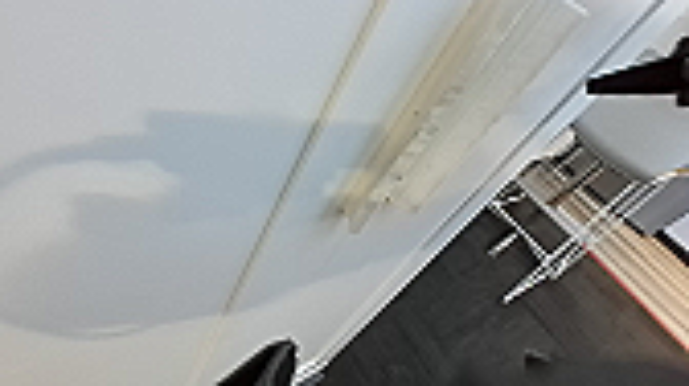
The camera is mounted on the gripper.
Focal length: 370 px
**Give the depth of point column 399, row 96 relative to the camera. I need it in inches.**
about 10 inches

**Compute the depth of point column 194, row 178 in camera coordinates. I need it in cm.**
about 21 centimeters

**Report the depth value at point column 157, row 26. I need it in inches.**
about 5 inches

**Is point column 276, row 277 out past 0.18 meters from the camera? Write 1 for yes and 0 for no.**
1

